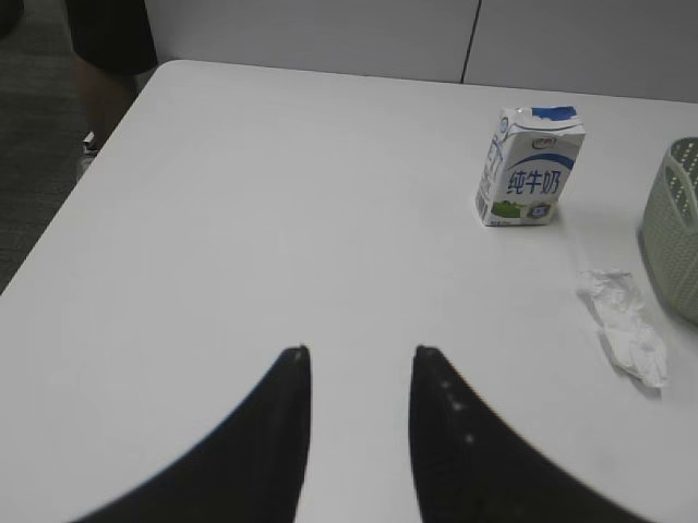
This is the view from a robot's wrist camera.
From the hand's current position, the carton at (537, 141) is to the right.
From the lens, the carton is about 45.0 centimeters away.
